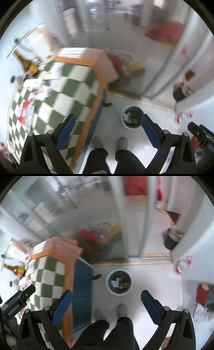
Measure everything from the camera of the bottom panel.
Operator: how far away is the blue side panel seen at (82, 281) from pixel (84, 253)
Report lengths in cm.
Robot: Approximately 32.7 cm.
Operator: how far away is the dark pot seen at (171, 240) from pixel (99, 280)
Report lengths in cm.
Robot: Approximately 106.2 cm.
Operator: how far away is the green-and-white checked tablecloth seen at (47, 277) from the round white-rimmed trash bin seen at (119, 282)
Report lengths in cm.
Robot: Approximately 71.4 cm.
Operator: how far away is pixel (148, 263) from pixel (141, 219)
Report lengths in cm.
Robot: Approximately 66.5 cm.
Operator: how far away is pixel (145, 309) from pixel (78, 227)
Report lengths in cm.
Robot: Approximately 105.6 cm.
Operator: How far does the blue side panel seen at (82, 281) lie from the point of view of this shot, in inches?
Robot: Approximately 29.6 in.
